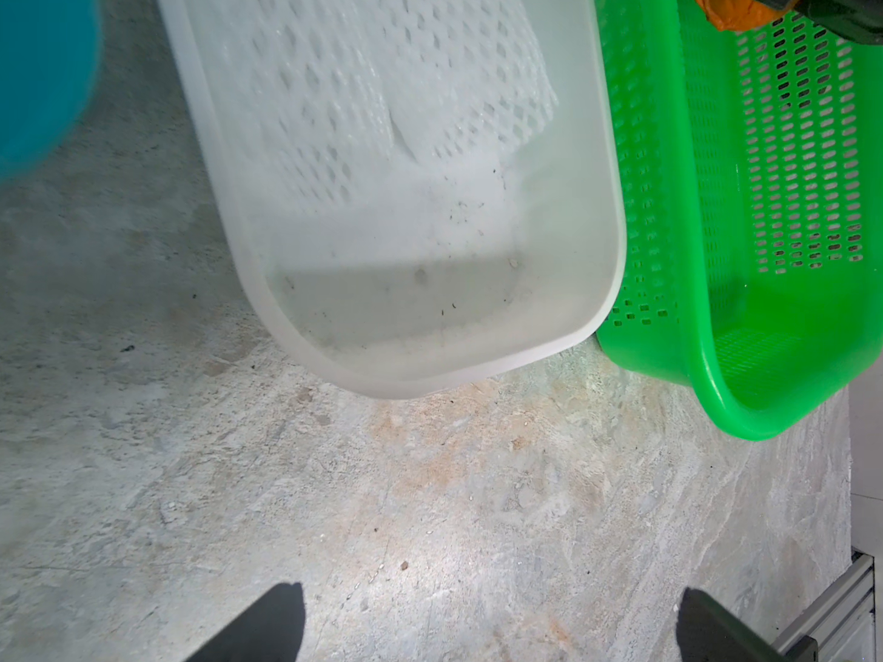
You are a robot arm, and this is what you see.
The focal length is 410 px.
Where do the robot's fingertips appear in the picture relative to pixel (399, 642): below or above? Above.
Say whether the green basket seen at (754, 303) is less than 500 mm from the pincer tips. Yep.
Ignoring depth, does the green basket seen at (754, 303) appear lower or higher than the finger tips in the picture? Higher.
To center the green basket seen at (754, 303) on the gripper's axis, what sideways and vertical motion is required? 232 mm to the right / 30 mm down.
